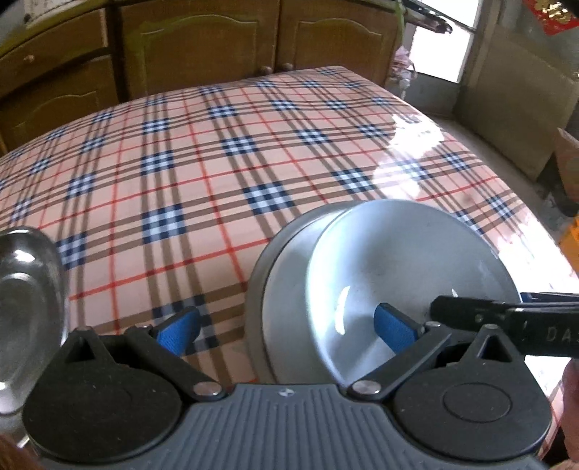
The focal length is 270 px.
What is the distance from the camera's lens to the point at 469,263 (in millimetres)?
142

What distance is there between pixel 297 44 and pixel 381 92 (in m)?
0.264

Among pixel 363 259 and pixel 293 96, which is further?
pixel 293 96

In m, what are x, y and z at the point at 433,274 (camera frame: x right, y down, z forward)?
(0.091, 0.018, 0.153)

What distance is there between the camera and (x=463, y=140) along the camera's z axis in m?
1.509

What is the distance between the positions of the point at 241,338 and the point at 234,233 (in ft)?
0.294

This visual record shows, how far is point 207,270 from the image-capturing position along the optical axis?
0.644 feet

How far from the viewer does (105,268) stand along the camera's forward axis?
0.613 ft

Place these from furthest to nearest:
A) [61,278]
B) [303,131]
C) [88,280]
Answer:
[303,131] > [88,280] > [61,278]

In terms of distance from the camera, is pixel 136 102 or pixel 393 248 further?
pixel 136 102

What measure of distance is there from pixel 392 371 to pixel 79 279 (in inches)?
9.20

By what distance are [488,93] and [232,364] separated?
236.9cm

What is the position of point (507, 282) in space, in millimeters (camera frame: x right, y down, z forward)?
(131, 21, 121)

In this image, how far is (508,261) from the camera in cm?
23.5

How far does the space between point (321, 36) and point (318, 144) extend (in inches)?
18.58

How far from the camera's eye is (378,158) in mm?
323

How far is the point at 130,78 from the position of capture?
0.455 m

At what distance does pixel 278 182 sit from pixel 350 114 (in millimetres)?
231

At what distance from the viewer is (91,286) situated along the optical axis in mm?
175

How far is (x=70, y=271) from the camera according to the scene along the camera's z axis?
0.590 ft

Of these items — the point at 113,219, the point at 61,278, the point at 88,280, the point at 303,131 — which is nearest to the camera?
the point at 61,278

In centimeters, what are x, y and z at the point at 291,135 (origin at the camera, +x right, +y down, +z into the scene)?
(0.3, -14.6, 33.3)

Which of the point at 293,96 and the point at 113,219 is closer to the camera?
the point at 113,219
